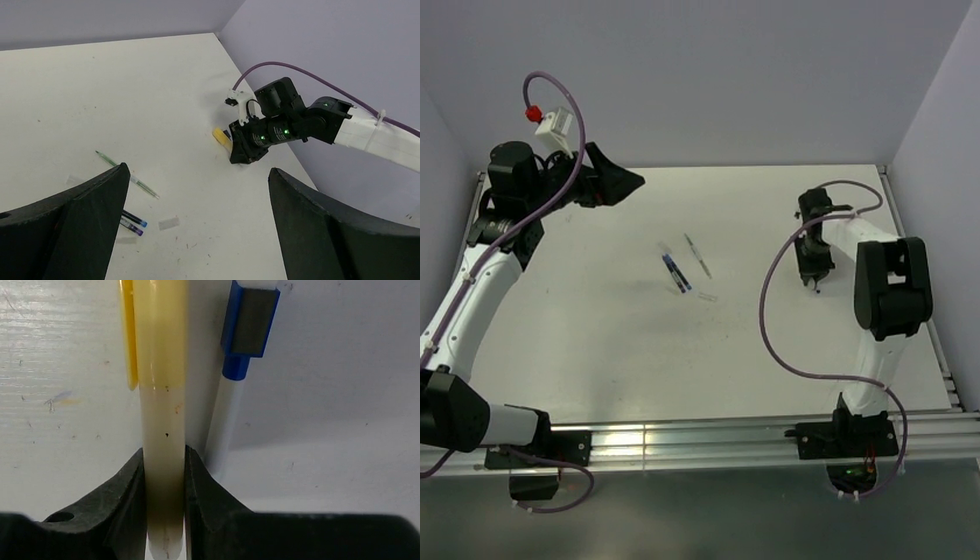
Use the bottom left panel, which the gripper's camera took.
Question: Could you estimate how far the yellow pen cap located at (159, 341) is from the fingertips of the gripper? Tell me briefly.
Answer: About 2.6 inches straight-line.

